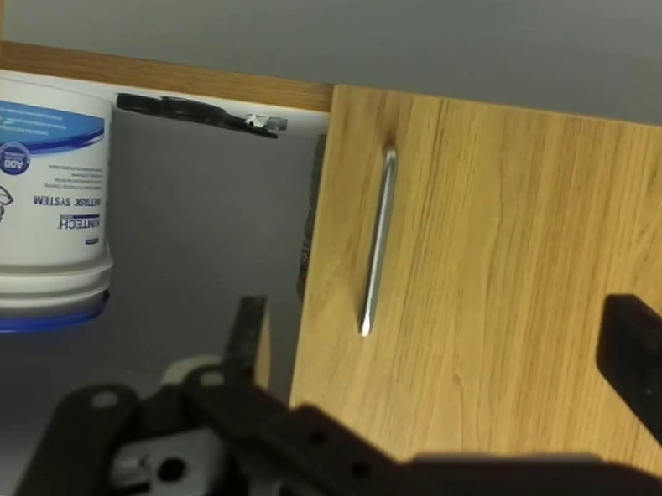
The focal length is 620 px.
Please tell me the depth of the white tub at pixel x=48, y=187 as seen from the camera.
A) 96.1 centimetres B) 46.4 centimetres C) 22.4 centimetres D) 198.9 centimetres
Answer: B
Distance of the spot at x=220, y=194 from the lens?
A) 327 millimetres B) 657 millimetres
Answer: B
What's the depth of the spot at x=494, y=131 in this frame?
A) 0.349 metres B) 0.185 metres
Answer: A
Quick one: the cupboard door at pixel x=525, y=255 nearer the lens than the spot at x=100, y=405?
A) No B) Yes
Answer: A
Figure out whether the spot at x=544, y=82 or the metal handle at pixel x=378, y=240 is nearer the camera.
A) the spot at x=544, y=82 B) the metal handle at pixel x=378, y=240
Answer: B
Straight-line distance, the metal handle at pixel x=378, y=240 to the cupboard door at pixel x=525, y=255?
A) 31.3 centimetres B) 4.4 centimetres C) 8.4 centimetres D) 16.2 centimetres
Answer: C
